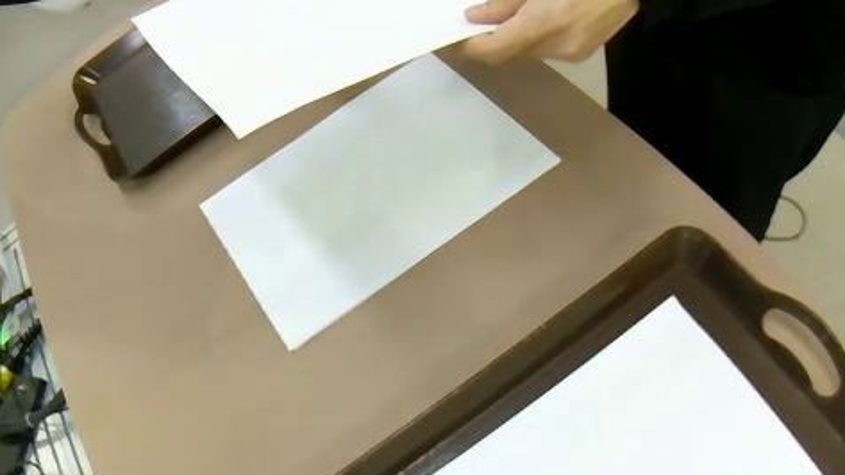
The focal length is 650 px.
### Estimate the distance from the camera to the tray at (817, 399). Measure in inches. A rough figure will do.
16 inches

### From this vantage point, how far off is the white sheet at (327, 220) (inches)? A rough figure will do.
24 inches

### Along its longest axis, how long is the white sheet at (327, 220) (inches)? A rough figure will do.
12 inches

